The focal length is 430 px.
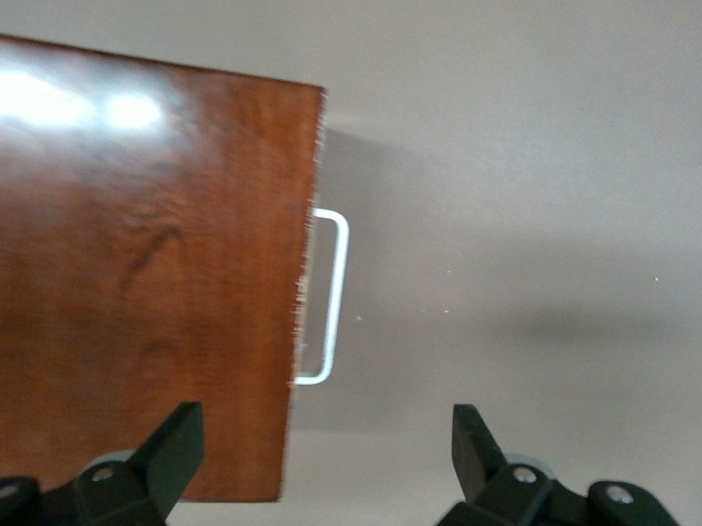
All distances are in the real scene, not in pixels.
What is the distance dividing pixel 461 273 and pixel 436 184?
12.3 cm

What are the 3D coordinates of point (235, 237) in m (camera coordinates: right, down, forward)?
(-0.088, -0.022, 0.313)

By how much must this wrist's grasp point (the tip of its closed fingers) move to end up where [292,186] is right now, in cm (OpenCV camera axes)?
(-3.5, -12.1, 14.6)

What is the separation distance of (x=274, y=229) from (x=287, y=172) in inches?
1.68

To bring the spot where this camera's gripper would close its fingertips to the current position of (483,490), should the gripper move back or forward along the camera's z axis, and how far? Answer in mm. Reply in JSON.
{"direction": "back", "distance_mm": 62}

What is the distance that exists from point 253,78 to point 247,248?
0.120 metres

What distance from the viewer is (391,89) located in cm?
51.2

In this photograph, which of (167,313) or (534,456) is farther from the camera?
(534,456)

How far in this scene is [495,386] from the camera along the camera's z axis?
1.999 feet

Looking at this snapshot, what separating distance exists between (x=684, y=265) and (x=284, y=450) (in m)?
0.614

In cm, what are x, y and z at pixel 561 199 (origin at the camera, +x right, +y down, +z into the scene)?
(27.7, -9.1, 56.7)

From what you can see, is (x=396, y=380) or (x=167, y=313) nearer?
(x=167, y=313)

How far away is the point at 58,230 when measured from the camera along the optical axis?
298 mm

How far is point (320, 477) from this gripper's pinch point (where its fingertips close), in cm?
50.0

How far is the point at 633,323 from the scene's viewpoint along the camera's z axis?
0.617m

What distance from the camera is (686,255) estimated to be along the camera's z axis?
60.6 cm

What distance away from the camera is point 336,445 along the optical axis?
59.6 cm

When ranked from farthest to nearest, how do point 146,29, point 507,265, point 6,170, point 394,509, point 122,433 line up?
point 394,509 → point 507,265 → point 146,29 → point 122,433 → point 6,170

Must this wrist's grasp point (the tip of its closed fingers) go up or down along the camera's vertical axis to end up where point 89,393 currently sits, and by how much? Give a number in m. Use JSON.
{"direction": "down", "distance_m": 0.035}

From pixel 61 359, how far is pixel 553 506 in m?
0.344

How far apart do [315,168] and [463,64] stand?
31.5cm

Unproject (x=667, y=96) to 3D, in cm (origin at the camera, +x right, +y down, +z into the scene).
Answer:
(41.4, -22.6, 55.7)

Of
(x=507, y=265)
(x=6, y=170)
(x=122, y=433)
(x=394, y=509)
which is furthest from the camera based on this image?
(x=394, y=509)

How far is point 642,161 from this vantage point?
0.570 m

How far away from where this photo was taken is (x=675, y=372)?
641 millimetres

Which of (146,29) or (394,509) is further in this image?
(394,509)

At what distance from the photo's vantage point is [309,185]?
0.312 meters
